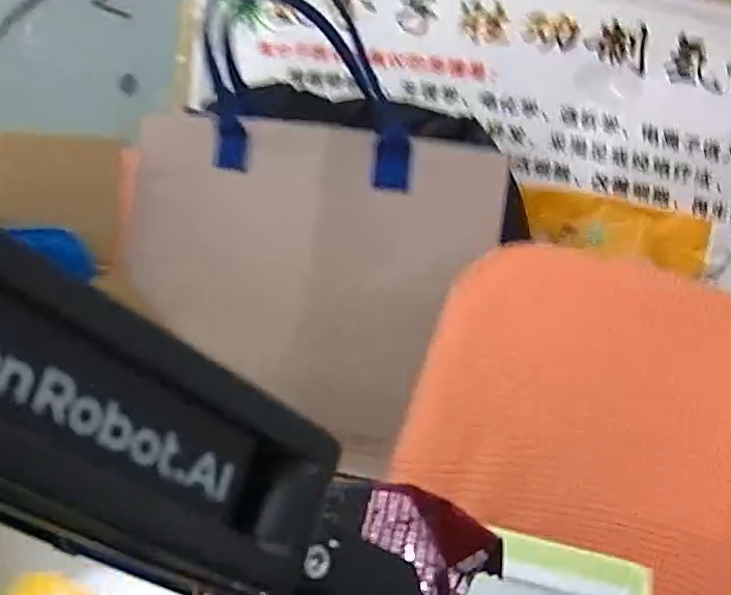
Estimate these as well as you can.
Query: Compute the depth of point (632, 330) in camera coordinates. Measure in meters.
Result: 0.659 meters
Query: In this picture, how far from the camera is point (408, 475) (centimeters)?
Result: 68.2 centimeters
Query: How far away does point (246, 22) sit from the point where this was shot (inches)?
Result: 41.2 inches
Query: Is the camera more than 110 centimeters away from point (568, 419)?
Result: No
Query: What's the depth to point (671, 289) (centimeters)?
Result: 66.3 centimeters
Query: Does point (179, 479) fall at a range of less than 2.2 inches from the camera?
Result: No
